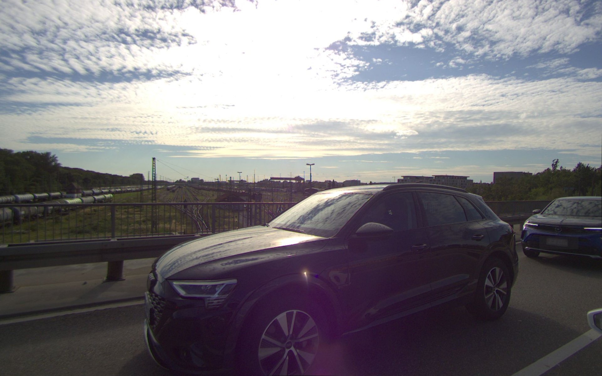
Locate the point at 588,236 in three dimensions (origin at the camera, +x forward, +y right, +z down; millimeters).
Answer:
(6527, 6036, 930)

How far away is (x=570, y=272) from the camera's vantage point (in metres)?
6.19

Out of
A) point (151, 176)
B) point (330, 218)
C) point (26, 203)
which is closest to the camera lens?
point (330, 218)

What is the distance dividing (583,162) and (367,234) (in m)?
105

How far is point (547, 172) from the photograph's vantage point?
71122 mm

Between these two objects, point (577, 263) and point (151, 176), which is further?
point (151, 176)

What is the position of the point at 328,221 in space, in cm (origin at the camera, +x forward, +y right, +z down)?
(464, 38, 44)

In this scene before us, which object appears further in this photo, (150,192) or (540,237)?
(150,192)

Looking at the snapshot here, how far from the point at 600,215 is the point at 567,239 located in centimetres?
165

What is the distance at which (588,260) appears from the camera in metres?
7.20

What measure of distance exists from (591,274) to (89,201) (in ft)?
34.8

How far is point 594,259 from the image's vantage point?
23.4 ft

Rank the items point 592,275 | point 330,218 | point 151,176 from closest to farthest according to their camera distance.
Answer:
point 330,218, point 592,275, point 151,176

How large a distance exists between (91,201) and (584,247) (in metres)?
10.8

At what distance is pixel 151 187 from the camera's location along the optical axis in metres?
55.3

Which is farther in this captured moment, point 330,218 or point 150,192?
point 150,192

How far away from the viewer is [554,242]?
6519 millimetres

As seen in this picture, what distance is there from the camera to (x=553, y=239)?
6.98 metres

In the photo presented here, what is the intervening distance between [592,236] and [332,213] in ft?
19.7

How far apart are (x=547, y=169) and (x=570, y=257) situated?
8310 cm

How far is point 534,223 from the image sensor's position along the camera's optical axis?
7.21 m

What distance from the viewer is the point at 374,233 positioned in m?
2.64

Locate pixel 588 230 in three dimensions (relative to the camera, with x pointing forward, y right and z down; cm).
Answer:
(659, 608, 82)
